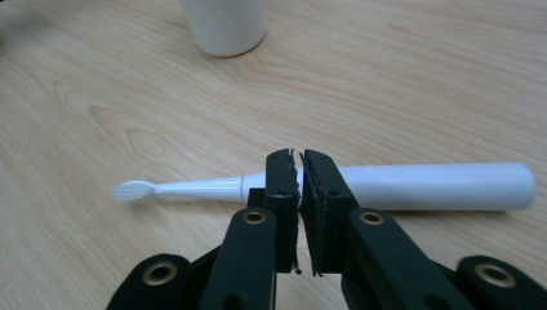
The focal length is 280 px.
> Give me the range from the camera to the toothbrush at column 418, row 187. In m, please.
approx. 0.146 m
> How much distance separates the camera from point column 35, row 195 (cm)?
approx. 19.7 cm
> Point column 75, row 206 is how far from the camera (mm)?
approx. 188 mm
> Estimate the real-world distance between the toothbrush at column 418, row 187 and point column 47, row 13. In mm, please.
approx. 496 mm
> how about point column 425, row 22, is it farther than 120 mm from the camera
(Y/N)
Y
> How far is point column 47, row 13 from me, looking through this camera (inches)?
approx. 15.0 in
